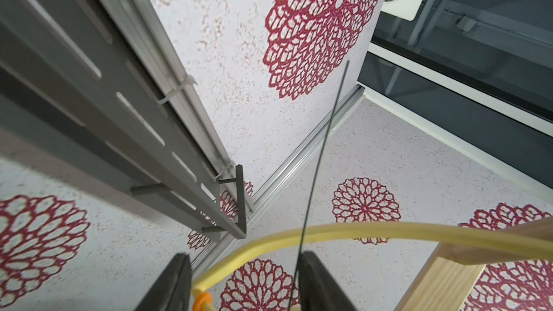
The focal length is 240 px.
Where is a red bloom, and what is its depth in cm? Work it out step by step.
Location: (363, 201)
Opposite edges: (332, 200), (394, 198)
Span in the image = √((394 − 332)² + (200 − 198)²) = 62 px
True span ≈ 16.6 cm
Depth = focal length × true span ÷ span in the image = 240 × 16.6 ÷ 62 = 64.3 cm
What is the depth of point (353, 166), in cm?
71.0
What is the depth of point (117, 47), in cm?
18.1
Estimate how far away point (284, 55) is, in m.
0.406
